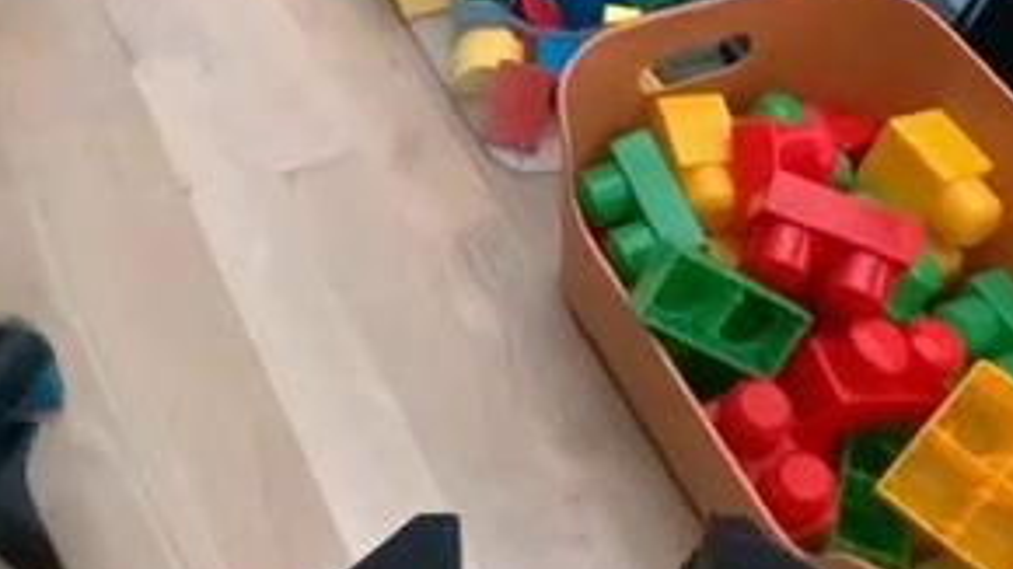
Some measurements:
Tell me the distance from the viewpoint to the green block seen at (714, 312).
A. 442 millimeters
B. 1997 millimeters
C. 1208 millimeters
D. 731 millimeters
A.
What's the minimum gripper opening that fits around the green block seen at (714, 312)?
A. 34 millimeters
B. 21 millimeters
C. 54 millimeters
A.
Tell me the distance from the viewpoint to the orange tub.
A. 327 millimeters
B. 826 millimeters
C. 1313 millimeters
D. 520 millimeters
D.
